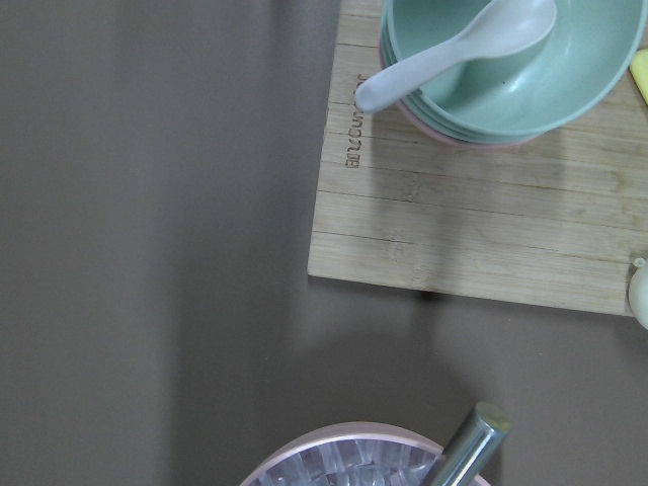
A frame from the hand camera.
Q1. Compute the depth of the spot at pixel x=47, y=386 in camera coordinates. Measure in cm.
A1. Estimated at 37.2 cm.

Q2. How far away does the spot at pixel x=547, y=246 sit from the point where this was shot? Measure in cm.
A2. Approximately 35.0 cm.

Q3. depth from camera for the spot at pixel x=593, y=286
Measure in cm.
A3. Around 34.9 cm.

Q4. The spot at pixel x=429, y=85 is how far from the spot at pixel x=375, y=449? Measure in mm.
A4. It's about 226 mm.

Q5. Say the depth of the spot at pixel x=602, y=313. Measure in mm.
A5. 348 mm or so.

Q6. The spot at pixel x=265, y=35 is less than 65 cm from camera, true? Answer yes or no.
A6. Yes

